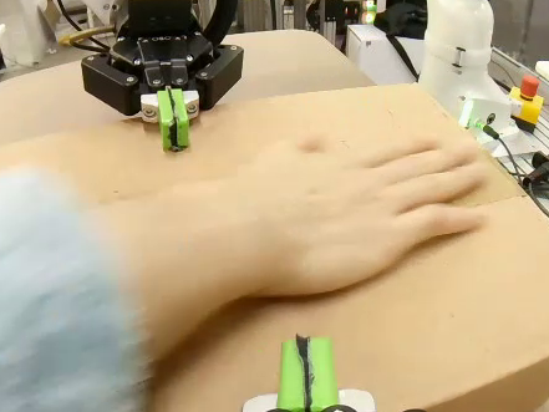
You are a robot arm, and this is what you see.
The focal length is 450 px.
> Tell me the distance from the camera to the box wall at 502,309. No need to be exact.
Around 19 centimeters.
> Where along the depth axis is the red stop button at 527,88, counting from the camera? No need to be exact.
Around 77 centimeters.
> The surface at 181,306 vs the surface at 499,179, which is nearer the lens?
The surface at 181,306.
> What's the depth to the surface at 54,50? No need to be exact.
Around 357 centimeters.
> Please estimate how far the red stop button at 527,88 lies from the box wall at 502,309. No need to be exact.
Around 75 centimeters.
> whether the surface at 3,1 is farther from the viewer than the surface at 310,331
Yes.
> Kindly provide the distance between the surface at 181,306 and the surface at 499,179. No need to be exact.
Around 21 centimeters.
